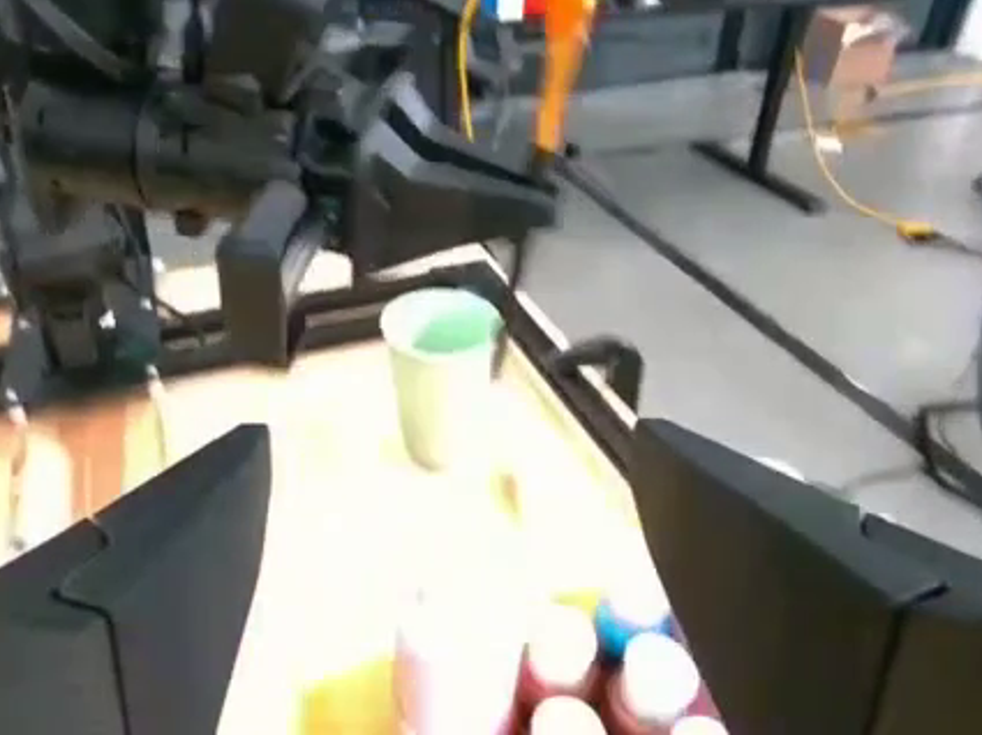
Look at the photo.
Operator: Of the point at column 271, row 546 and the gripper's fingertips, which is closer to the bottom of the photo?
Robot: the point at column 271, row 546
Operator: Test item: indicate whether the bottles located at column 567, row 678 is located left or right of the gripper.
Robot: right
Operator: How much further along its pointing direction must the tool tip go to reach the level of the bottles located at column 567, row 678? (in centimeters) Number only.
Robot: 13.8
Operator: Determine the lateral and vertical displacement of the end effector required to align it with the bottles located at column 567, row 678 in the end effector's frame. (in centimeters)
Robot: 6.0 right, 18.9 down
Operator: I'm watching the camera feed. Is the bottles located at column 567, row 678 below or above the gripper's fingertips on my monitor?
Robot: below
